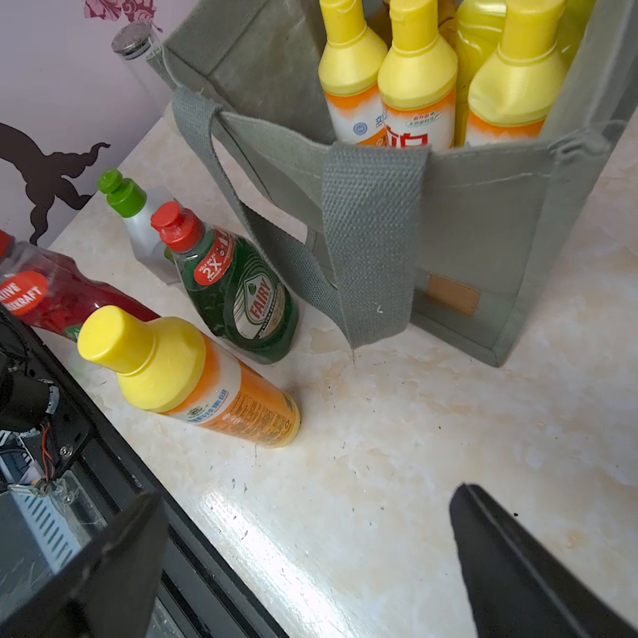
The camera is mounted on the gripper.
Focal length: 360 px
Quick sanity check: is the grey-green shopping bag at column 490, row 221 closer than 6.1 cm to the end effector tips? (yes/no)
No.
Q: lateral offset of the small orange yellow-capped bottle at column 198, row 381 from the end effector's fingertips. Use cm.
left by 6.7
So is the red Fairy bottle at column 49, row 293 left of the fingers, or right of them?
left
Would moving the gripper 10 cm in its pointing direction leave it still before the red Fairy bottle at column 49, row 293? (yes/no)
Yes.
From the fingertips, how far forward (along the gripper axis) is the small orange yellow-capped bottle at column 198, row 381, in cm?
10.7
